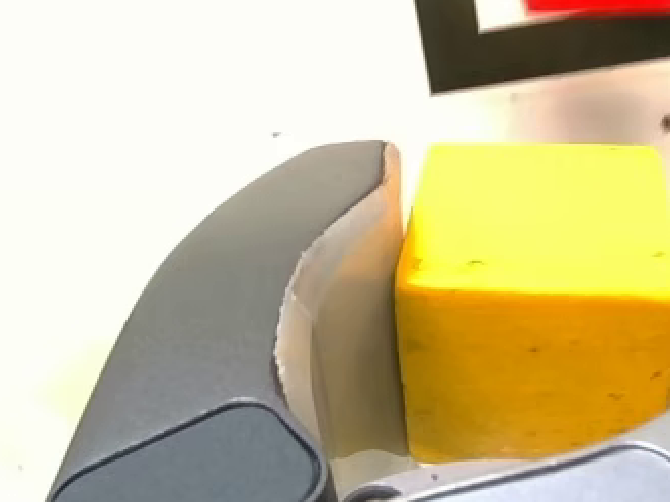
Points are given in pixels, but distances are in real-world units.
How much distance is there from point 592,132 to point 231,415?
7.99 inches

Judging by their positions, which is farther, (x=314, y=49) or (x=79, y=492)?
(x=314, y=49)

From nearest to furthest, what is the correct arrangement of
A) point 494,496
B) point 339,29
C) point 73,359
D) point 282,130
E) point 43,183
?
1. point 494,496
2. point 339,29
3. point 282,130
4. point 43,183
5. point 73,359

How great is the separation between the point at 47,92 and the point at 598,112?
17.8cm

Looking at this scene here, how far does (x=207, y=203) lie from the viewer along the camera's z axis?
0.917 ft

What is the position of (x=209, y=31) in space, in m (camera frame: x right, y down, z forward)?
(-0.038, -0.068, 0.246)

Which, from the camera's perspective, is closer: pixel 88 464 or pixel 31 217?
pixel 88 464

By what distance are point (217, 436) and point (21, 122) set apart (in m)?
0.228

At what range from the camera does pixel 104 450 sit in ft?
0.243

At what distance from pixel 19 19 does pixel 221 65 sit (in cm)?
6.4

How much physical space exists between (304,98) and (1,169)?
0.112m

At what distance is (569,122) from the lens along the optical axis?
0.809ft

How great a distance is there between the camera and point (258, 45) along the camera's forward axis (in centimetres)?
24.7

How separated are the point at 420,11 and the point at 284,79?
0.159ft

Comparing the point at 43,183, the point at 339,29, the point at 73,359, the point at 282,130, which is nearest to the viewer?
the point at 339,29

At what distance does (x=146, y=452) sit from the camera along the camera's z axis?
0.073m

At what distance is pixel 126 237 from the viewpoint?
29.2 centimetres

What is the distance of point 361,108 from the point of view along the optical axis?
25.3cm

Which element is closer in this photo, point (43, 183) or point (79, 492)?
point (79, 492)

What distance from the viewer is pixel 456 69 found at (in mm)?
242

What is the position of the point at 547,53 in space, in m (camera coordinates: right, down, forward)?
(0.065, -0.060, 0.235)

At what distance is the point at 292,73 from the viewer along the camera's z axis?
250mm

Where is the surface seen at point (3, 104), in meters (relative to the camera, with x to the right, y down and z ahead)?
(-0.109, -0.049, 0.269)
